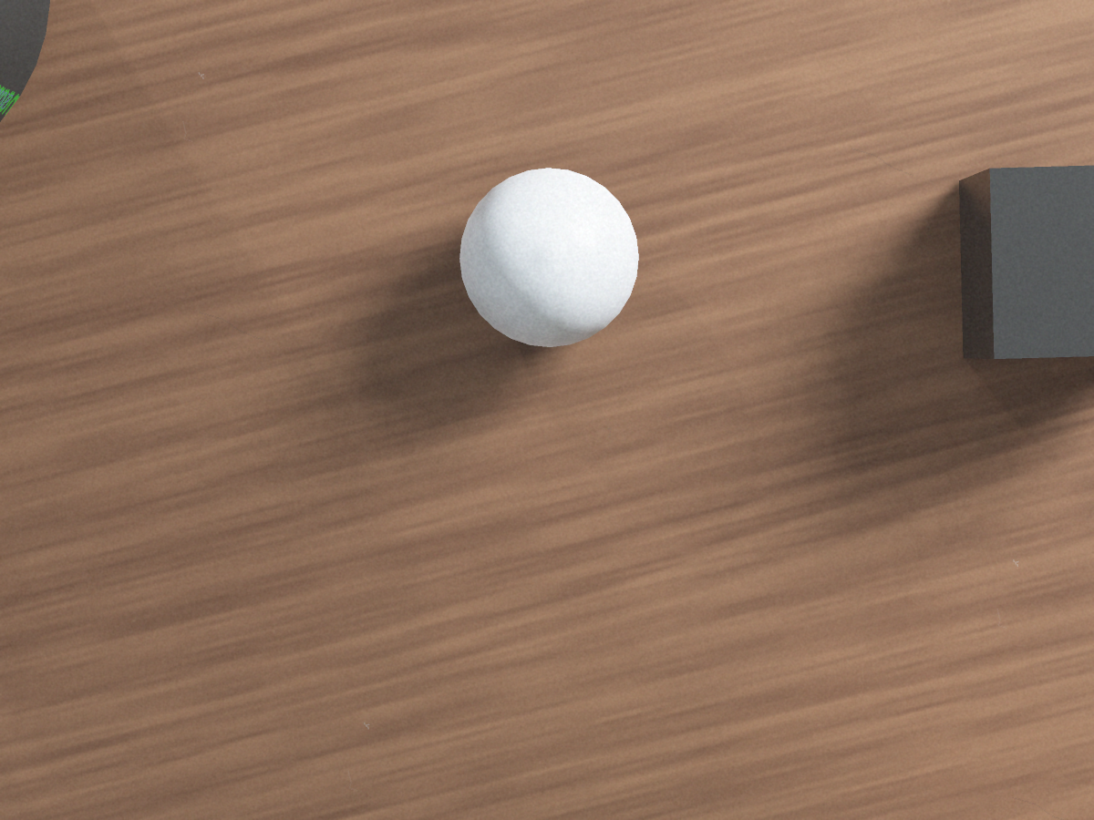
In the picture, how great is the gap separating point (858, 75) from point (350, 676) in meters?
0.18

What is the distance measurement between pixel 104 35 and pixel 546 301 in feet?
0.41

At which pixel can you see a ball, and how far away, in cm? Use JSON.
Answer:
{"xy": [549, 257], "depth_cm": 55.0}

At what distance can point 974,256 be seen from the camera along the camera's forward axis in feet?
1.87

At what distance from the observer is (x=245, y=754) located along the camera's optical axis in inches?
23.32

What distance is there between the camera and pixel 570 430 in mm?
590

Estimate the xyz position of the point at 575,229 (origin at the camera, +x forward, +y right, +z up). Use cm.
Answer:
(55.1, 0.6, 3.9)

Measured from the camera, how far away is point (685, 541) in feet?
1.94

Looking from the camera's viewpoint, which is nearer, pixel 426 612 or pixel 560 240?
pixel 560 240

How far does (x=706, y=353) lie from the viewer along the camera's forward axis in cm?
59.0

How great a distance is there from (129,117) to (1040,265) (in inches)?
8.23

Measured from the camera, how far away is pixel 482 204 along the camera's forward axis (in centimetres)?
56.2

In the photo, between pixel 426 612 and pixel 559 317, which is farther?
pixel 426 612

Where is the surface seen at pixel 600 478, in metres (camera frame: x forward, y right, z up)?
(0.591, 0.012, -0.016)

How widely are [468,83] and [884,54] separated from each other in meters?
0.10

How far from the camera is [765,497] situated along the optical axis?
0.59m

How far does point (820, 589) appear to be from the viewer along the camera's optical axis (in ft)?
1.94
